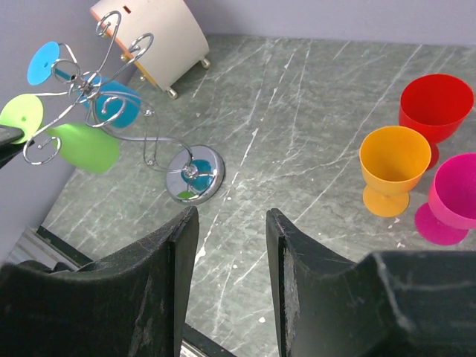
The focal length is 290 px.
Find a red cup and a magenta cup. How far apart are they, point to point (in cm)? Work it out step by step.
Red cup: pixel (436, 100), depth ≈ 42.3 cm
Magenta cup: pixel (445, 219), depth ≈ 35.4 cm
Offset across the image ≈ 16.8 cm
Depth offset = 42.3 − 35.4 = 6.9 cm
Total distance = √(offset across the image² + depth offset²) = √(16.8² + 6.9²) = 18.2 cm
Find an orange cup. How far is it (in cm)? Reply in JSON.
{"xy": [396, 152], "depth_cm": 42.4}
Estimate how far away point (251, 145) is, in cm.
66.0
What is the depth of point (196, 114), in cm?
75.9
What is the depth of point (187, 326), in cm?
55.3
